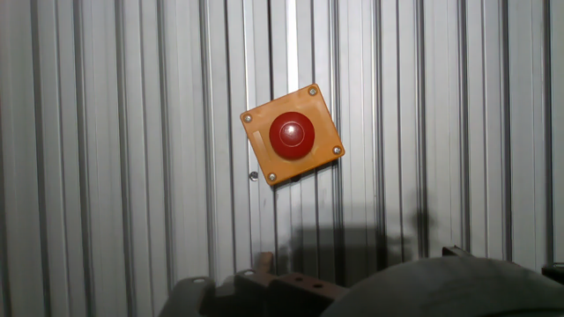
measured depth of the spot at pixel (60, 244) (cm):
42.9
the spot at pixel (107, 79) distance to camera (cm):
42.5
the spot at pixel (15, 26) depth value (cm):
42.4
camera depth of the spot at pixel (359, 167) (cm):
42.6
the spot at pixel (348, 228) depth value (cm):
42.7
